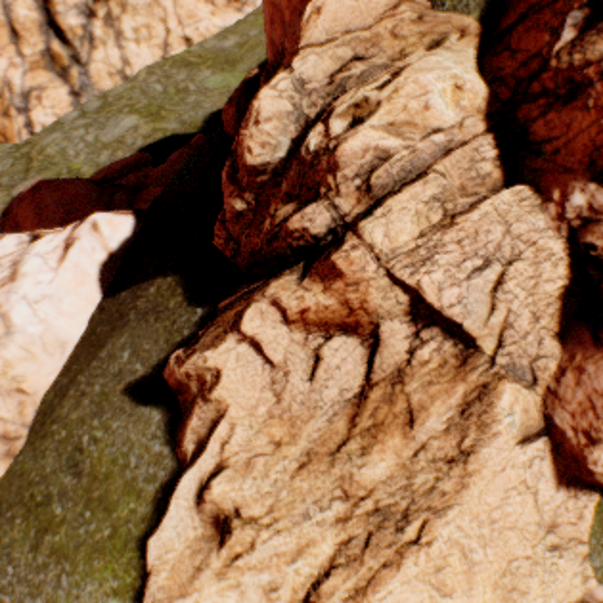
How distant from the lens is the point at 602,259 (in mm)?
5630

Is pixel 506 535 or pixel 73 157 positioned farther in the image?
pixel 73 157

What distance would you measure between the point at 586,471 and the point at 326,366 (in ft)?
8.38

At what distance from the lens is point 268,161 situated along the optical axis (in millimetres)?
6262

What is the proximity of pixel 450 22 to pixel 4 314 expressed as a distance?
21.8 ft

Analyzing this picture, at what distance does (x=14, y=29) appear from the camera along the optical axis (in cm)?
1824

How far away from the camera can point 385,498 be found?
5715 mm

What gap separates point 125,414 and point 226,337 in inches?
69.6

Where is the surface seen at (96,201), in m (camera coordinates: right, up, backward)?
(-4.85, 2.42, -14.60)

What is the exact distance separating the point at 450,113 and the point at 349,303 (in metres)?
2.14

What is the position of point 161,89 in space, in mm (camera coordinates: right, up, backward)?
(-4460, 6876, -19348)

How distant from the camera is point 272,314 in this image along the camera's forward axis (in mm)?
6151

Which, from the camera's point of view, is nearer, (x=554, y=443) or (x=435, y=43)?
(x=554, y=443)

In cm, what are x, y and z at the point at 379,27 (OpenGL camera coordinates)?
(86, 298, -640)

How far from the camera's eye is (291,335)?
6207mm

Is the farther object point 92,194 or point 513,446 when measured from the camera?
point 92,194

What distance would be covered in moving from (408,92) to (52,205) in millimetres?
10942

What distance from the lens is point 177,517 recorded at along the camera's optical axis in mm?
6216

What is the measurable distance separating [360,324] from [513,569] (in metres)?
2.58

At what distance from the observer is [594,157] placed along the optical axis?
5559mm

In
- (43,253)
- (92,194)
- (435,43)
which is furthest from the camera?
(92,194)

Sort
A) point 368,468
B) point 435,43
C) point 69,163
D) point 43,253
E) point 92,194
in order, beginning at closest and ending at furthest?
1. point 368,468
2. point 435,43
3. point 43,253
4. point 92,194
5. point 69,163

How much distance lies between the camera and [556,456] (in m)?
5.70
